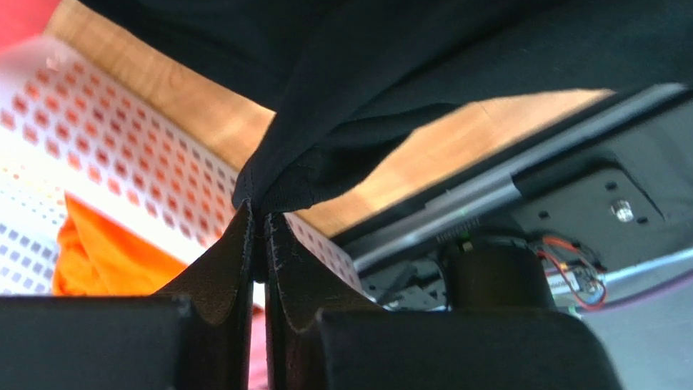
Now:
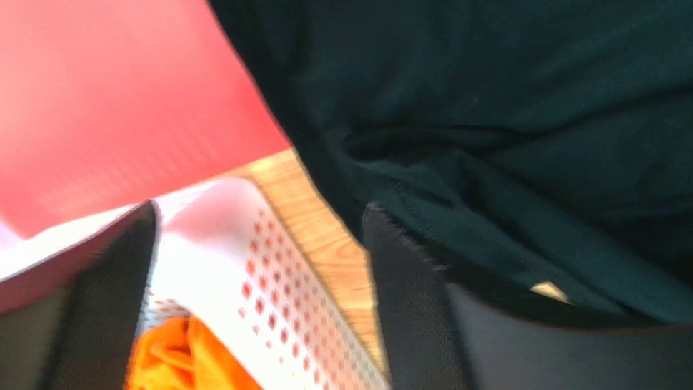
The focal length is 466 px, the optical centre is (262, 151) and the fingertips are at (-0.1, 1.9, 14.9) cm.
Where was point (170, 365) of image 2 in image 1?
[66, 244]
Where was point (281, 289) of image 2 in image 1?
[95, 118]
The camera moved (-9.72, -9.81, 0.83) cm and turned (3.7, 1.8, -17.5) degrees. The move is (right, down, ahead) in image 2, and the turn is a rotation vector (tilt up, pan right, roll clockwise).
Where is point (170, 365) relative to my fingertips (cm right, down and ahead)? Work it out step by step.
In image 1: (66, 244)
Lens distortion: small
With the camera's turn undone = (66, 244) rotated by (-3.7, -1.8, 17.5) degrees = (22, 209)
Disparity in y = 209 − 365 = -156 px
Pixels from centre = 209 − 151 = 58 px
Depth = (focal length × move down − pixels from centre × move ahead) ÷ disparity = (466 × (-9.81) − 58 × 0.83) ÷ (-156) = (-4571.46 − 48.14) ÷ (-156) = -4619.6 ÷ (-156) = 29.6 cm
Right of the camera = (x − centre x) × depth ÷ focal length = (170 − 262) × 29.6 ÷ 466 = -5.8 cm
Down from the camera = (y − centre y) × depth ÷ focal length = (365 − 151) × 29.6 ÷ 466 = 13.6 cm
Offset = (right, down, depth) − fingertips = (-5.8, 13.6, 29.6) − (-0.1, 1.9, 14.9) = (-5.7, 11.7, 14.7) cm
If I closed now, would that point be between the fingertips? no
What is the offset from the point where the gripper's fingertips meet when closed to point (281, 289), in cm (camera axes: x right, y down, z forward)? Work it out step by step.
In image 1: (95, 118)
Lens distortion: small
With the camera's turn undone = (95, 118) rotated by (-3.7, -1.8, 17.5) degrees = (93, 96)
Disparity in y = 96 − 289 = -193 px
Pixels from centre = 96 − 151 = -55 px
Depth = (focal length × move down − pixels from centre × move ahead) ÷ disparity = (466 × (-9.81) − (-55) × 0.83) ÷ (-193) = (-4571.46 − (-45.65)) ÷ (-193) = -4525.81 ÷ (-193) = 23.4 cm
Right of the camera = (x − centre x) × depth ÷ focal length = (281 − 262) × 23.4 ÷ 466 = 1.0 cm
Down from the camera = (y − centre y) × depth ÷ focal length = (289 − 151) × 23.4 ÷ 466 = 6.9 cm
Offset = (right, down, depth) − fingertips = (1.0, 6.9, 23.4) − (-0.1, 1.9, 14.9) = (1.1, 5.0, 8.5) cm
If I closed now, would that point be between the fingertips? no
